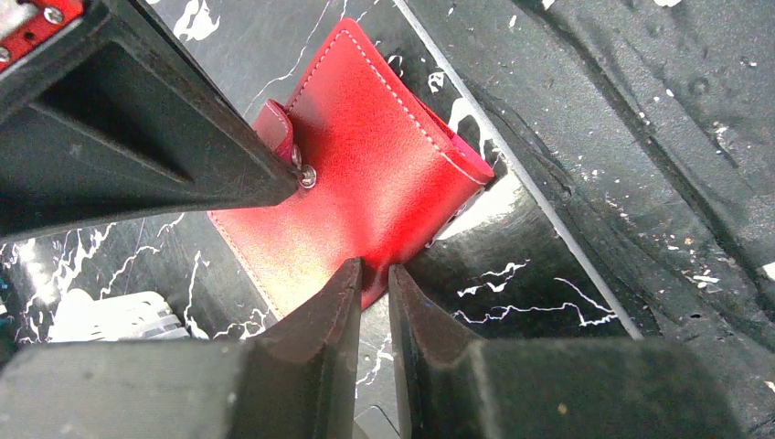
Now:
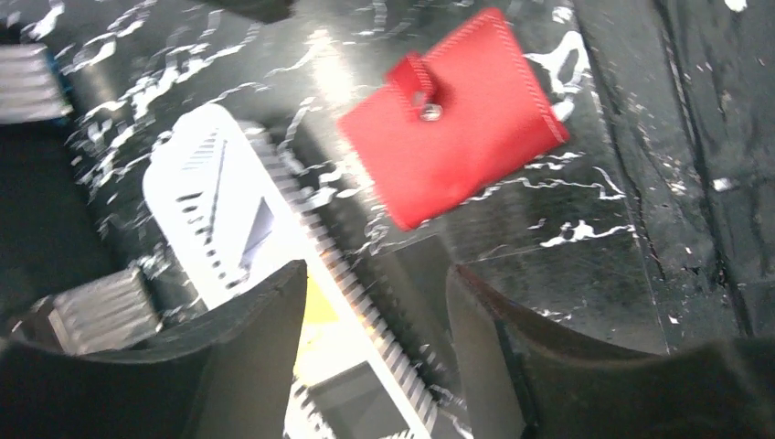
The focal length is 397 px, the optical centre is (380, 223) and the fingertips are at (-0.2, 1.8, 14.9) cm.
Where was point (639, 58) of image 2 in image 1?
[567, 106]
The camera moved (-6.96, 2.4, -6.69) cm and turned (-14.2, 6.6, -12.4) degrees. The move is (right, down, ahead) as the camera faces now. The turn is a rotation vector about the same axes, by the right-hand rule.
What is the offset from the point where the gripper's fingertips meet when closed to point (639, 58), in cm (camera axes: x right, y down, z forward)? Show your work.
Same point in image 1: (567, 106)
Lens distortion: small
With the camera's turn undone = (567, 106) rotated by (14.2, -6.6, 12.4) degrees = (561, 41)
Disparity in x = 561 - 639 = -78 px
Pixels from centre = 561 - 380 = 181 px
Depth = (focal length * move right - pixels from centre * move ahead) / disparity = (397 * (-6.96) - 181 * (-6.69)) / (-78) = (-2763.12 - (-1210.89)) / (-78) = -1552.23 / (-78) = 19.9 cm
Right of the camera ~ 13.2 cm
Down from the camera ~ -8.4 cm
From the fingertips = (right, down, depth) - fingertips = (13.2, -8.4, 19.9) - (-0.2, 1.8, 14.9) = (13.4, -10.2, 5.0) cm
Would closing now pinch that exact spot? no
